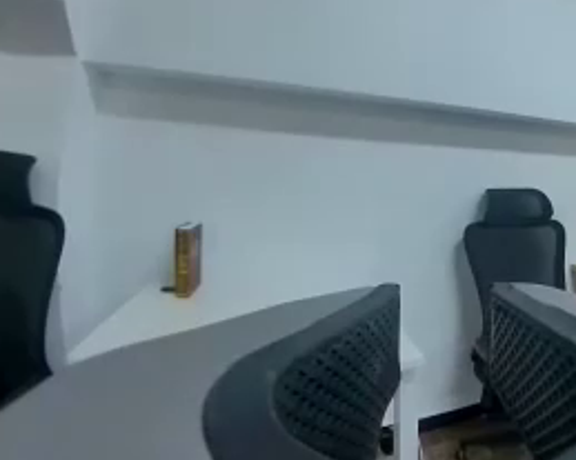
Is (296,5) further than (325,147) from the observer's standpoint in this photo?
No

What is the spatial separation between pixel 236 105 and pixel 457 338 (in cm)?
132.9

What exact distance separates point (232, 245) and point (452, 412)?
4.022 feet

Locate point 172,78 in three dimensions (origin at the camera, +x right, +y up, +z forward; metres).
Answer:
(-0.443, 0.501, 1.201)

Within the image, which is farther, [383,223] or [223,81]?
[383,223]

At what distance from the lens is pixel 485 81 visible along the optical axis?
107.4cm

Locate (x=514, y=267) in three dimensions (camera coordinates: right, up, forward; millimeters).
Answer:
(905, -216, 1225)

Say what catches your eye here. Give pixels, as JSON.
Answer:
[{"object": "table", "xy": [132, 323]}]

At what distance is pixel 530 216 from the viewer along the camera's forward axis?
1.21 meters

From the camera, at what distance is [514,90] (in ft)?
3.54

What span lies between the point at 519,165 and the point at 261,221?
114.7cm

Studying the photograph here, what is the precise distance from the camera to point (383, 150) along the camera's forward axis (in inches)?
49.49

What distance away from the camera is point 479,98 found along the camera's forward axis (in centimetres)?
108.6

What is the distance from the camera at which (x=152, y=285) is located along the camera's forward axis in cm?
126.5

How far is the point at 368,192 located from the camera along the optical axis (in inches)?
50.81

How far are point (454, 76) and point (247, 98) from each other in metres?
0.79

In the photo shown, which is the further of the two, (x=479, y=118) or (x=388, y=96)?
(x=479, y=118)

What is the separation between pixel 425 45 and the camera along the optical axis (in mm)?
1052
